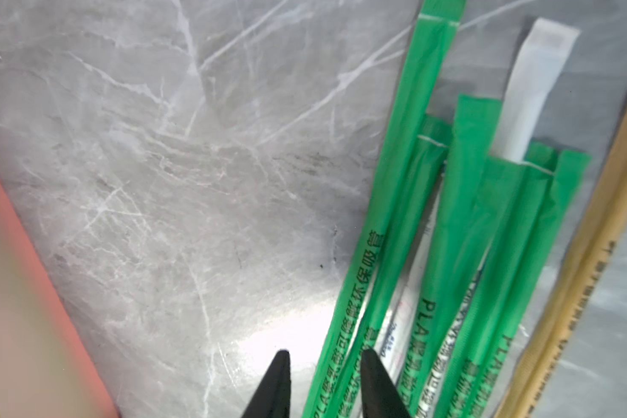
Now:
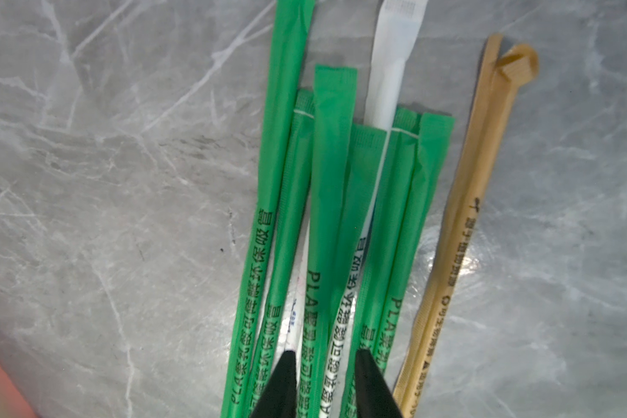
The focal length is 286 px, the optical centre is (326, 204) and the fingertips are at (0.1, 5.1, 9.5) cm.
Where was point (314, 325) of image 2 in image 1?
[421, 355]
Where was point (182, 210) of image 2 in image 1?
[287, 223]
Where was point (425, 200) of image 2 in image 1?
[551, 238]
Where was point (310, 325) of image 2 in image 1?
[417, 354]
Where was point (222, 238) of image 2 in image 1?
[324, 255]
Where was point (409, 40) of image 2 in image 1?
[552, 74]
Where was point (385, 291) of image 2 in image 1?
[496, 327]
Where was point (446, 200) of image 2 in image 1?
[570, 239]
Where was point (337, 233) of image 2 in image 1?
[456, 263]
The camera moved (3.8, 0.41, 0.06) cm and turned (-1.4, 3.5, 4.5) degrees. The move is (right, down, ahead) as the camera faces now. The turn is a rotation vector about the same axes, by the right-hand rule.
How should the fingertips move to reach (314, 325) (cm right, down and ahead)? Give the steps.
Match in image 1: (421, 355)
Lens distortion: small
Without the rotation = (421, 355) rotated by (1.4, -3.5, -4.5) degrees = (412, 336)
Shift in x = 412 − 314 = 98 px
Pixels from centre = 412 − 326 = 86 px
Depth = (focal length × move right − pixels from centre × move ahead) / shift = (286 × 3.8 − 86 × 0.06) / 98 = (1086.8 − 5.16) / 98 = 1081.64 / 98 = 11.0 cm
Right of the camera ≈ -0.5 cm
Down from the camera ≈ 4.4 cm
From the fingertips = (right, down, depth) − fingertips = (-0.5, 4.4, 11.0) − (0.1, 5.1, 9.5) = (-0.6, -0.7, 1.5) cm
If I closed now, would that point be between the fingertips? no
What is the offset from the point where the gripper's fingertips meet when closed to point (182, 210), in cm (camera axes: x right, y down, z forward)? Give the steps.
Match in image 1: (287, 223)
Lens distortion: small
Without the rotation = (287, 223) rotated by (1.4, -3.5, -4.5) degrees = (270, 220)
Shift in x = 270 − 182 = 88 px
Pixels from centre = 270 − 326 = -56 px
Depth = (focal length × move right − pixels from centre × move ahead) / shift = (286 × 3.8 − (-56) × 0.06) / 88 = (1086.8 − (-3.36)) / 88 = 1090.16 / 88 = 12.4 cm
Right of the camera = (x − centre x) × depth / focal length = (182 − 326) × 12.4 / 286 = -6.2 cm
Down from the camera = (y − centre y) × depth / focal length = (210 − 204) × 12.4 / 286 = 0.3 cm
From the fingertips = (right, down, depth) − fingertips = (-6.2, 0.3, 12.4) − (0.1, 5.1, 9.5) = (-6.3, -4.8, 2.9) cm
If I closed now, would that point be between the fingertips? no
